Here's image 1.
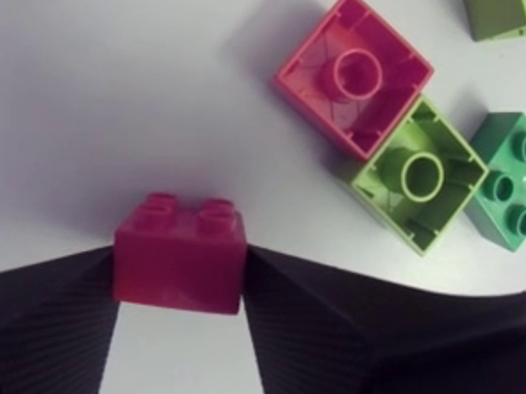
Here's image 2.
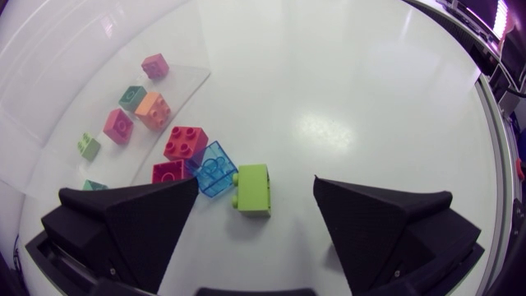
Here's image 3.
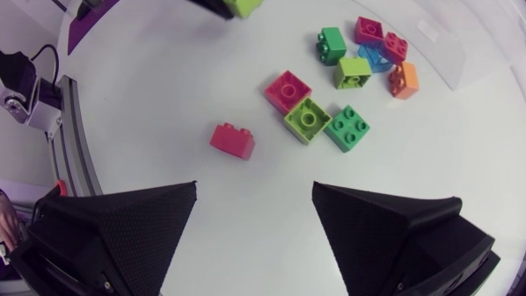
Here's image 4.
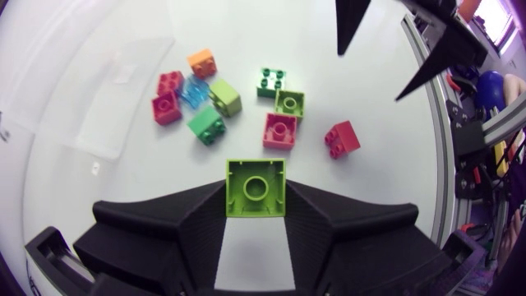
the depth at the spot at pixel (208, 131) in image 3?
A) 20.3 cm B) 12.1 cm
A
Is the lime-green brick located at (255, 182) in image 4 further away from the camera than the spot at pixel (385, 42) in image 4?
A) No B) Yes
A
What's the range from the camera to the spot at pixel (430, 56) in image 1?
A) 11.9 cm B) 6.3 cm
A
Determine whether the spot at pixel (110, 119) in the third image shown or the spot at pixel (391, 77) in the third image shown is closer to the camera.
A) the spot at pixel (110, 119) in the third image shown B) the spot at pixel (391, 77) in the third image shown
B
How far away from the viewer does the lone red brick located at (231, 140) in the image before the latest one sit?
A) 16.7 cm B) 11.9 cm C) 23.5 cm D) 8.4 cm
A
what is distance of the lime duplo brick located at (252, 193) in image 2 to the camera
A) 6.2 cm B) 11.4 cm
B
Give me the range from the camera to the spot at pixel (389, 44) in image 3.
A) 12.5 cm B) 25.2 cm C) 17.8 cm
C
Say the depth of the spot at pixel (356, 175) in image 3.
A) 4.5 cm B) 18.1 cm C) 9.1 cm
B
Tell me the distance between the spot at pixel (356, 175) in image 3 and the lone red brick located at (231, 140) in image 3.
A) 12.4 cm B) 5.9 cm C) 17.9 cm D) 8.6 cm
A
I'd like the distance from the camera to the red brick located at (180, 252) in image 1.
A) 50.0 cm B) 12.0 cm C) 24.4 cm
B
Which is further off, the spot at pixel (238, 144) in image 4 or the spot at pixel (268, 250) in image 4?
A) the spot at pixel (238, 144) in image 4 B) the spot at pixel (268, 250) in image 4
A
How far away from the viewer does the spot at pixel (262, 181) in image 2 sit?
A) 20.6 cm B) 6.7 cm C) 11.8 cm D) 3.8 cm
C
